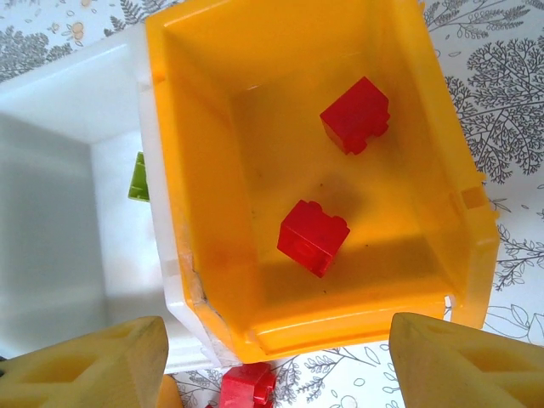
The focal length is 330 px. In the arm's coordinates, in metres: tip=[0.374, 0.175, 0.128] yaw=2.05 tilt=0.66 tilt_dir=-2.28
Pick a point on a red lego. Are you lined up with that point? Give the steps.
Red lego: at (312, 235)
Where the gripper would land, going straight down: (318, 300)
Gap right in the image ≈ -0.004 m
Gap up in the image ≈ 0.032 m
Image right, in the arm's axes = (cos(yaw), sin(yaw)) = (cos(2.05), sin(2.05)) = (-0.461, 0.887)
Image up, in the arm's axes = (-sin(yaw), cos(yaw)) = (-0.887, -0.461)
Move = gap right × image right + gap up × image up = -0.004 × (-0.461, 0.887) + 0.032 × (-0.887, -0.461) = (-0.027, -0.018) m
Goal = tip + move = (0.374, 0.175) + (-0.027, -0.018) = (0.347, 0.157) m
Length of the move = √((-0.027)² + (-0.018)²) = 0.032 m
Lined up (within 0.02 m)? 0.032 ≥ 0.02, so no
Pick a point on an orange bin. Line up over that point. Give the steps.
Orange bin: at (248, 71)
Where the gripper would land, going straight down: (318, 300)
Gap right in the image ≈ -0.037 m
Gap up in the image ≈ 0.131 m
Image right, in the arm's axes = (cos(yaw), sin(yaw)) = (cos(2.05), sin(2.05)) = (-0.461, 0.887)
Image up, in the arm's axes = (-sin(yaw), cos(yaw)) = (-0.887, -0.461)
Move = gap right × image right + gap up × image up = -0.037 × (-0.461, 0.887) + 0.131 × (-0.887, -0.461) = (-0.099, -0.093) m
Goal = tip + move = (0.374, 0.175) + (-0.099, -0.093) = (0.275, 0.082) m
Length of the move = √((-0.099)² + (-0.093)²) = 0.136 m
Lined up before moving (within 0.02 m)? 0.136 ≥ 0.02, so no
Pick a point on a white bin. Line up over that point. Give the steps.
White bin: at (82, 263)
Where the gripper would land, going straight down: (318, 300)
Gap right in the image ≈ -0.178 m
Gap up in the image ≈ 0.020 m
Image right, in the arm's axes = (cos(yaw), sin(yaw)) = (cos(2.05), sin(2.05)) = (-0.461, 0.887)
Image up, in the arm's axes = (-sin(yaw), cos(yaw)) = (-0.887, -0.461)
Move = gap right × image right + gap up × image up = -0.178 × (-0.461, 0.887) + 0.020 × (-0.887, -0.461) = (0.064, -0.167) m
Goal = tip + move = (0.374, 0.175) + (0.064, -0.167) = (0.438, 0.008) m
Length of the move = √(0.064² + (-0.167)²) = 0.179 m
Lined up before moving (within 0.02 m)? 0.179 ≥ 0.02, so no
